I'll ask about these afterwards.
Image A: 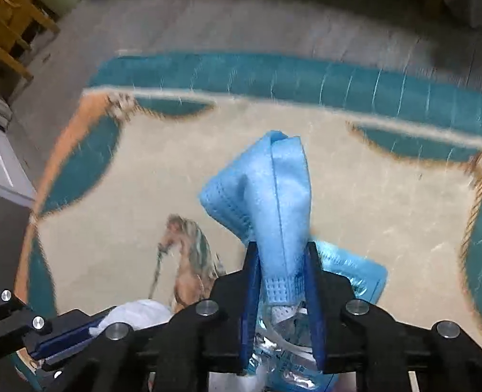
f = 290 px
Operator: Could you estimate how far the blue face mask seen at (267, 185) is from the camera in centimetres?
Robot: 11.2 centimetres
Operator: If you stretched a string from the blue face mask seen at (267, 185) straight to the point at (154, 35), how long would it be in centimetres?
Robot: 77.0 centimetres
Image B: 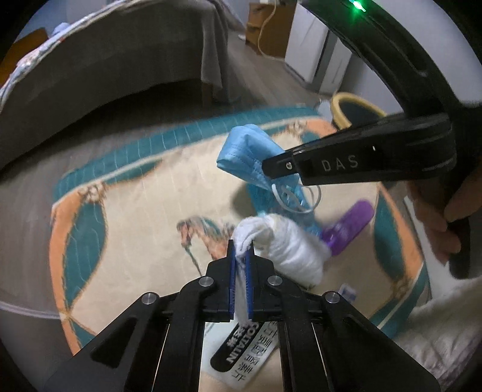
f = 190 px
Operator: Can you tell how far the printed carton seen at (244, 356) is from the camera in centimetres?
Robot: 11.6 centimetres
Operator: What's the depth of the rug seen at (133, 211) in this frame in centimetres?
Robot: 19.4 centimetres
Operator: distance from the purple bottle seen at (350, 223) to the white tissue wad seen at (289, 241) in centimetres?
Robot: 8.9 centimetres
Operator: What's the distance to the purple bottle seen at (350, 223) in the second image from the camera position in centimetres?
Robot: 17.5 centimetres
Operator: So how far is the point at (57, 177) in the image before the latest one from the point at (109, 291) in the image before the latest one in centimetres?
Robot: 15.1 centimetres
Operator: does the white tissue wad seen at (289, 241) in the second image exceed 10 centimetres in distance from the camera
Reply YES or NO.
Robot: YES
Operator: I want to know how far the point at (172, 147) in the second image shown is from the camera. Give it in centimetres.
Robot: 23.6 centimetres
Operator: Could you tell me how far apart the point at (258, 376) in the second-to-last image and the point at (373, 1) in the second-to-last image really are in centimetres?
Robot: 69.1 centimetres
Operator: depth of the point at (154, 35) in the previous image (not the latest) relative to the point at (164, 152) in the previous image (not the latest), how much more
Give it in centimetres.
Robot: 45.6 centimetres
